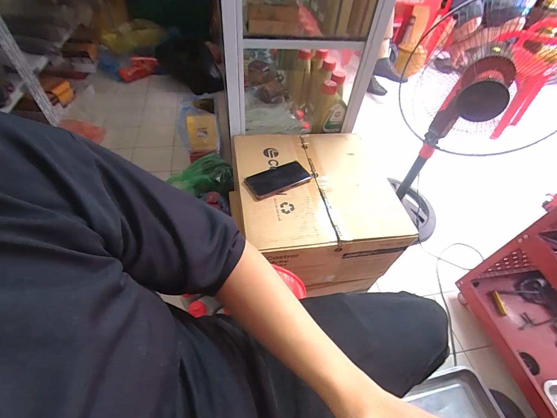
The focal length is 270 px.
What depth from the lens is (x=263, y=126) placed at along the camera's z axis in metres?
0.919

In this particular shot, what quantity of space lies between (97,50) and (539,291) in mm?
3148

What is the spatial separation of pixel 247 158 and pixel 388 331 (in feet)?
1.812

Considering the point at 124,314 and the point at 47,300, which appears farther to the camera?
the point at 124,314

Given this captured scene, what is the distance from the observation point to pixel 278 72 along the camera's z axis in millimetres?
1075

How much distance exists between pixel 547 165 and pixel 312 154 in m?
1.387

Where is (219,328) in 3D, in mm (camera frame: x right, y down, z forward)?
(-88, 180, 404)

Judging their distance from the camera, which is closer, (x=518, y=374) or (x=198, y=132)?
(x=518, y=374)

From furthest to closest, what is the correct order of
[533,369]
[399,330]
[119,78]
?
1. [119,78]
2. [533,369]
3. [399,330]

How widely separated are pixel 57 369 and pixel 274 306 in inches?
7.39

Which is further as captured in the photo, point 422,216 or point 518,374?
point 422,216

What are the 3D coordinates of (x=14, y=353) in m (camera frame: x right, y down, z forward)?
(-0.119, 0.065, 0.121)

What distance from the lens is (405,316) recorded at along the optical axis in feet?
1.423

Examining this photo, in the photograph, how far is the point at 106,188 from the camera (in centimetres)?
19.7

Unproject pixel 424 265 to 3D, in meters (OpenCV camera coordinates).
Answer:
(0.623, 0.241, 1.147)

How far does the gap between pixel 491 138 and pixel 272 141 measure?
190.6cm

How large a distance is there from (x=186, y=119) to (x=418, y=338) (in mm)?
1219

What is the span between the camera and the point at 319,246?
1.948 ft

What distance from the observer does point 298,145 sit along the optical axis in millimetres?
812

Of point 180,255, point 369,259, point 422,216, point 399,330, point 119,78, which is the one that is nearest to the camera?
point 180,255

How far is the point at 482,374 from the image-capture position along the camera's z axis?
0.915m

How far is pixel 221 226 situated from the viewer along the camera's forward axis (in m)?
0.316

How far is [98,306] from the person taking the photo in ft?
0.512
